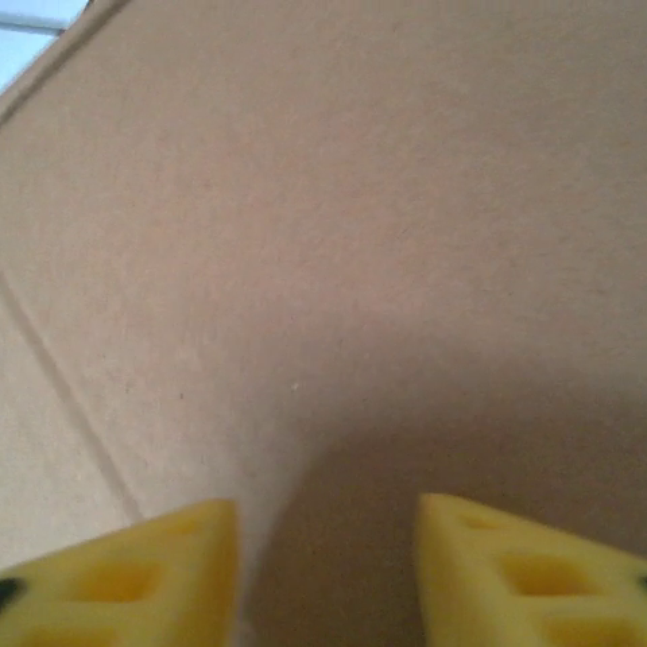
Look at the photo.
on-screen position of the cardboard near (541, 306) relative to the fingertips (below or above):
Above
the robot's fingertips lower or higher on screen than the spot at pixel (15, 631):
Higher
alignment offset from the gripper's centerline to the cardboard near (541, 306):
Right by 3.8 cm, then up by 3.4 cm
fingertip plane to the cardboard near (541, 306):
1.8 cm
